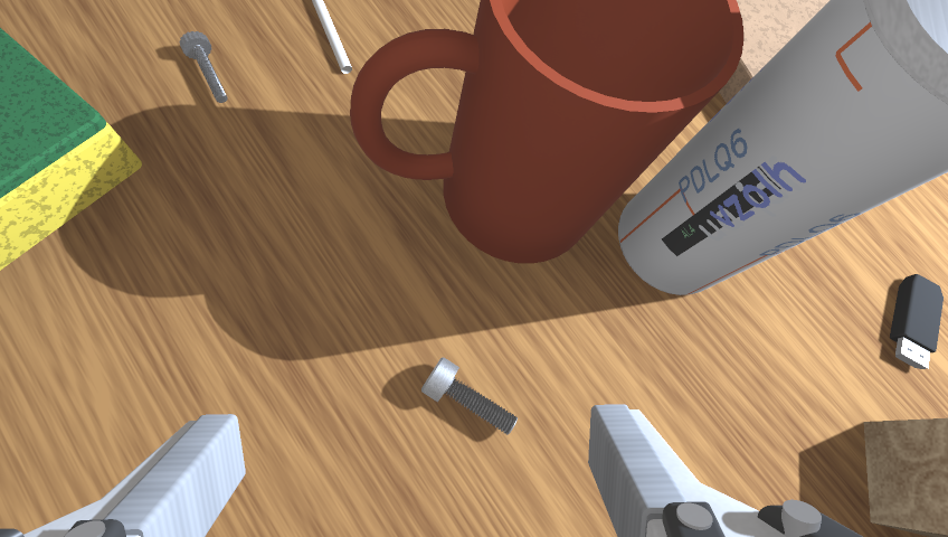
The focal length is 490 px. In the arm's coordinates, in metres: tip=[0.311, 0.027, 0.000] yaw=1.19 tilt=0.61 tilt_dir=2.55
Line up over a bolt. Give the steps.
Bolt: pixel (466, 396)
Spot straight below the gripper: (404, 441)
Offset right in the picture ≈ 0.022 m
Offset up in the picture ≈ 0.014 m
Picture right, in the arm's axes = (cos(yaw), sin(yaw)) = (cos(1.19), sin(1.19)) = (0.372, 0.928)
Picture up, in the arm's axes = (-sin(yaw), cos(yaw)) = (-0.928, 0.372)
Move = offset right × picture right + offset up × picture up = 0.022 × (0.372, 0.928) + 0.014 × (-0.928, 0.372) = (-0.005, 0.026) m
Goal = tip + move = (0.311, 0.027) + (-0.005, 0.026) = (0.306, 0.053) m
Distance to move = √((-0.005)² + 0.026²) = 0.026 m
Lined up before moving (within 0.02 m)? 0.026 ≥ 0.02, so no
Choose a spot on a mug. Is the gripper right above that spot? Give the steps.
Mug: pixel (544, 124)
Spot straight below the gripper: (404, 441)
Offset right in the picture ≈ 0.032 m
Offset up in the picture ≈ 0.078 m
Picture right, in the arm's axes = (cos(yaw), sin(yaw)) = (cos(1.19), sin(1.19)) = (0.372, 0.928)
Picture up, in the arm's axes = (-sin(yaw), cos(yaw)) = (-0.928, 0.372)
Move = offset right × picture right + offset up × picture up = 0.032 × (0.372, 0.928) + 0.078 × (-0.928, 0.372) = (-0.060, 0.059) m
Goal = tip + move = (0.311, 0.027) + (-0.060, 0.059) = (0.251, 0.086) m
Distance to move = √((-0.060)² + 0.059²) = 0.084 m
Lined up (within 0.02 m)? 0.084 ≥ 0.02, so no
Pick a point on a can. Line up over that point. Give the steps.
Can: pixel (800, 145)
Spot straight below the gripper: (404, 441)
Offset right in the picture ≈ 0.099 m
Offset up in the picture ≈ 0.071 m
Picture right, in the arm's axes = (cos(yaw), sin(yaw)) = (cos(1.19), sin(1.19)) = (0.372, 0.928)
Picture up, in the arm's axes = (-sin(yaw), cos(yaw)) = (-0.928, 0.372)
Move = offset right × picture right + offset up × picture up = 0.099 × (0.372, 0.928) + 0.071 × (-0.928, 0.372) = (-0.029, 0.118) m
Goal = tip + move = (0.311, 0.027) + (-0.029, 0.118) = (0.282, 0.145) m
Distance to move = √((-0.029)² + 0.118²) = 0.122 m
Lined up before moving (within 0.02 m)? 0.122 ≥ 0.02, so no
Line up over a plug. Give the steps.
Plug: pixel (917, 320)
Spot straight below the gripper: (404, 441)
Offset right in the picture ≈ 0.236 m
Offset up in the picture ≈ 0.048 m
Picture right, in the arm's axes = (cos(yaw), sin(yaw)) = (cos(1.19), sin(1.19)) = (0.372, 0.928)
Picture up, in the arm's axes = (-sin(yaw), cos(yaw)) = (-0.928, 0.372)
Move = offset right × picture right + offset up × picture up = 0.236 × (0.372, 0.928) + 0.048 × (-0.928, 0.372) = (0.043, 0.237) m
Goal = tip + move = (0.311, 0.027) + (0.043, 0.237) = (0.354, 0.264) m
Distance to move = √(0.043² + 0.237²) = 0.241 m
Lined up before moving (within 0.02 m)? 0.241 ≥ 0.02, so no
